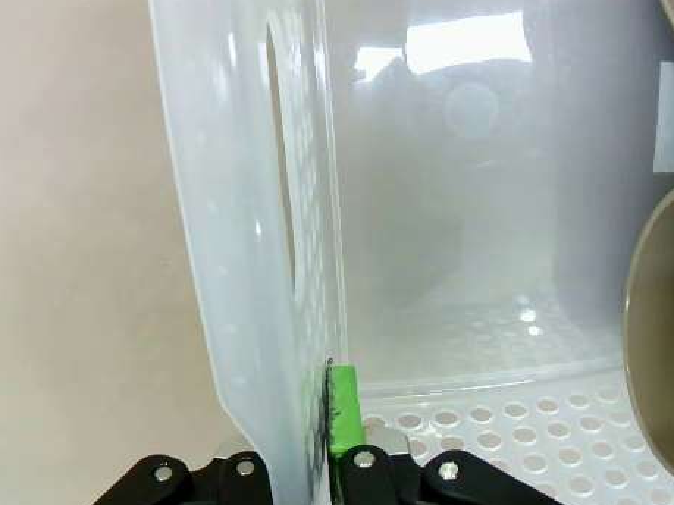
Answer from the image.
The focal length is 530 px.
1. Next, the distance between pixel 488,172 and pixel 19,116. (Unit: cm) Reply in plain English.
Around 16.6 centimetres, point to point.
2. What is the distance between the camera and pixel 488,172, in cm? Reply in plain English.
It's about 18.0 centimetres away.
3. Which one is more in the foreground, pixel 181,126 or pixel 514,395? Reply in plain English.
Going with pixel 181,126.
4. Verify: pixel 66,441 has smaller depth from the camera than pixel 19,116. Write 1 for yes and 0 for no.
0
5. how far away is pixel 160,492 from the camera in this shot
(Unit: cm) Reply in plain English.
I'd say 9.1 centimetres.
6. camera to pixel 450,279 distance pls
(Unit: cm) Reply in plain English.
It's 19.7 centimetres away.
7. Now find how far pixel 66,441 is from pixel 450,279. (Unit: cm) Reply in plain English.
It's about 19.0 centimetres.
